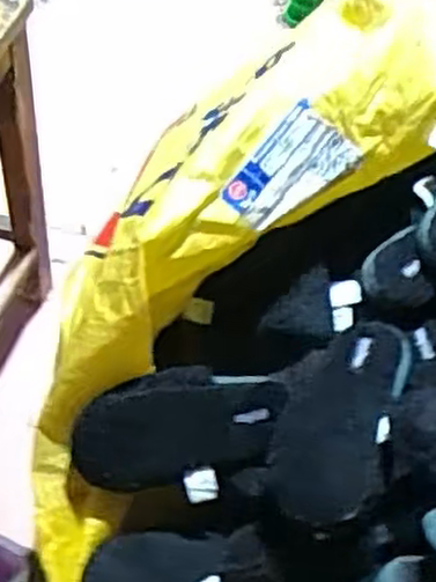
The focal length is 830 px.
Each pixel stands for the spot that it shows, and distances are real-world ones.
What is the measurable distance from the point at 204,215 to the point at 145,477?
257 millimetres

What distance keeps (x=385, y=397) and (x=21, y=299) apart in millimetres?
493

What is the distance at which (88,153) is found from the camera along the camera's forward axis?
1.566 meters

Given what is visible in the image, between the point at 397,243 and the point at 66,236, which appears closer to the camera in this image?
the point at 397,243

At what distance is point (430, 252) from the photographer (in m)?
0.878

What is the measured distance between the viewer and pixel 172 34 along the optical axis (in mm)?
1570

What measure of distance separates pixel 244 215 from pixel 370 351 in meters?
0.183

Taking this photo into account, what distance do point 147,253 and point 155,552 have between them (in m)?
0.285

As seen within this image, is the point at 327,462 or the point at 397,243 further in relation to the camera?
the point at 397,243

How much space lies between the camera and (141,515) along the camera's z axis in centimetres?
81.9

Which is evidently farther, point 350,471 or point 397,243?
point 397,243

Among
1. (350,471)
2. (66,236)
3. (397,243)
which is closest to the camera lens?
(350,471)

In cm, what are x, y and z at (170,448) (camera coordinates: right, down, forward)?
(-4.6, 15.0, 80.8)

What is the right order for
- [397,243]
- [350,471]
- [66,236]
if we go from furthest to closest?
1. [66,236]
2. [397,243]
3. [350,471]

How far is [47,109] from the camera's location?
154.6 centimetres

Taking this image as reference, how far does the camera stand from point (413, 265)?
879 millimetres

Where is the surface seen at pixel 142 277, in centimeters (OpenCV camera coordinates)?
(-6.8, -1.3, 75.0)

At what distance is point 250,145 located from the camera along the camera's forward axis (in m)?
0.784

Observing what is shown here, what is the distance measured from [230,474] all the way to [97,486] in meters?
0.129

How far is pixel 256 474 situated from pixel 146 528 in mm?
119

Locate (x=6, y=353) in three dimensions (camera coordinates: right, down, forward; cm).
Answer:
(-26.8, 7.8, 105.1)

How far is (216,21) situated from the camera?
1.585m

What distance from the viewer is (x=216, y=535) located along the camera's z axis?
2.719ft
